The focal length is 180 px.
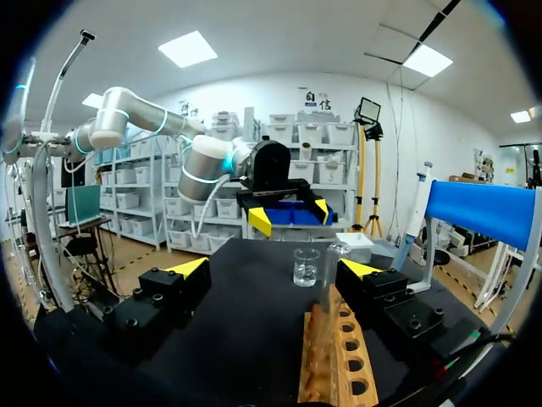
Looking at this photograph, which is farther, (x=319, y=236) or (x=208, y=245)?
(x=319, y=236)

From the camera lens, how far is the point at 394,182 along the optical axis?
2.123 metres

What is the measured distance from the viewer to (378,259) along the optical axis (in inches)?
19.46

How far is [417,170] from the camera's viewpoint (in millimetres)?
2059

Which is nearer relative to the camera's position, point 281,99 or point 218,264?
point 218,264

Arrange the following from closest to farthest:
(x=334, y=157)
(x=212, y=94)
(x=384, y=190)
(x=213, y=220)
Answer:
(x=334, y=157)
(x=213, y=220)
(x=384, y=190)
(x=212, y=94)

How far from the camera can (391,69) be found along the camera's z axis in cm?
159.1

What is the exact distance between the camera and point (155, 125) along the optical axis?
50.2cm

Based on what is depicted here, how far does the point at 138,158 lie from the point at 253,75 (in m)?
2.195

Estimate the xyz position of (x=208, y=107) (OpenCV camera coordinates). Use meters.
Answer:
(-1.020, -1.411, 2.375)

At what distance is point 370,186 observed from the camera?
2.168m

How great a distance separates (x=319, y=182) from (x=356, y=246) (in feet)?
4.540

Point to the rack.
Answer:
[334,365]

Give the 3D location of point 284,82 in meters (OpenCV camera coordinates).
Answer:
(0.148, -1.677, 2.198)

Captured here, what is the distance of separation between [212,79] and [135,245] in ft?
9.606

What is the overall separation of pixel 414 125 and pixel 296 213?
2.361 metres

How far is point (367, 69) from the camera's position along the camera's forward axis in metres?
1.777

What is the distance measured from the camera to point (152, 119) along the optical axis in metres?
0.476
